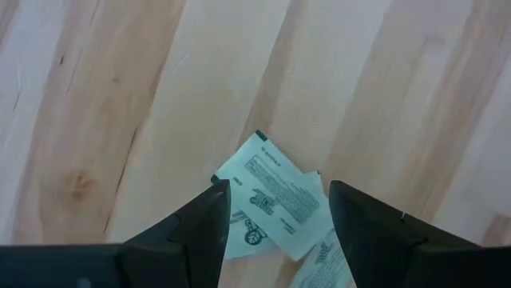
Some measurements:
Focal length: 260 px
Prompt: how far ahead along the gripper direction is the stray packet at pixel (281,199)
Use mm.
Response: 19

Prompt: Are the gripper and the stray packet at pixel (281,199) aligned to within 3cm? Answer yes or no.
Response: yes

